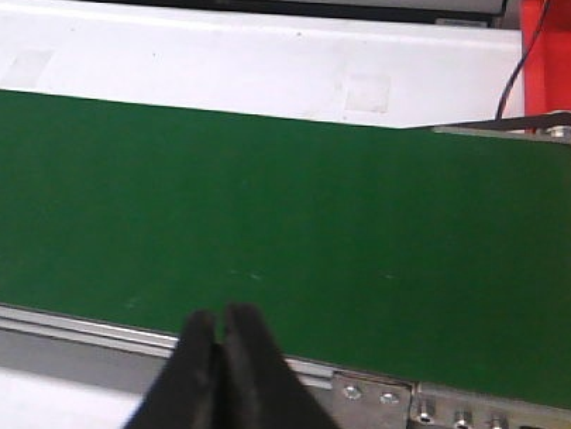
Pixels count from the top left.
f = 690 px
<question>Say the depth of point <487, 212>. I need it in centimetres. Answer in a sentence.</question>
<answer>The depth of point <487, 212> is 35.4 centimeters.</answer>
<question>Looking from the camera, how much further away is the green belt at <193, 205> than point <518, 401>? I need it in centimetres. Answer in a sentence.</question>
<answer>Along the optical axis, the green belt at <193, 205> is offset behind point <518, 401> by 6.9 centimeters.</answer>
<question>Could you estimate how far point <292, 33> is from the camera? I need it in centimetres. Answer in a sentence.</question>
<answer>The estimated depth of point <292, 33> from the camera is 56.5 centimeters.</answer>
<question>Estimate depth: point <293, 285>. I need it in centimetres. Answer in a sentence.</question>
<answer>The camera sees point <293, 285> at a depth of 33.0 centimeters.</answer>
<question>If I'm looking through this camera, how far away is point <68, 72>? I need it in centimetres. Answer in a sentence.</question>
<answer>From the look of it, point <68, 72> is 54.6 centimeters from the camera.</answer>
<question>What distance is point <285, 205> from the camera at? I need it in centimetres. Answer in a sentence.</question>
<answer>From where the picture was taken, point <285, 205> is about 36.0 centimeters away.</answer>
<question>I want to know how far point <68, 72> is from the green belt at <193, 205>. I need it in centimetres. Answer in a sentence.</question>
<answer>Measured in 3D, the distance from point <68, 72> to the green belt at <193, 205> is 25.0 centimeters.</answer>
